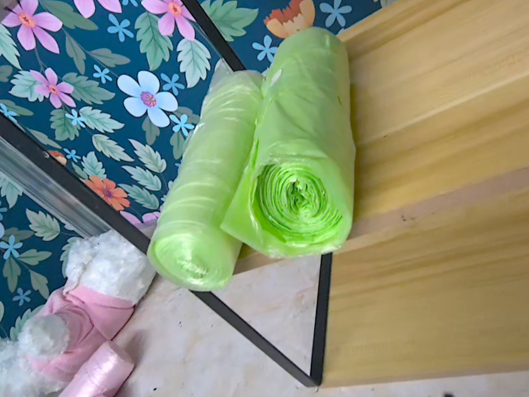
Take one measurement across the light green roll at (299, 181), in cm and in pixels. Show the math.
Physical span ≈ 13.1 cm
Endpoints: (277, 257), (341, 41)
Apparent span = √((341 − 277)² + (257 − 41)²) = 225 px
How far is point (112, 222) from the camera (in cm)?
23.0
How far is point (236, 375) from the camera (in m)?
0.43
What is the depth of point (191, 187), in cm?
22.5
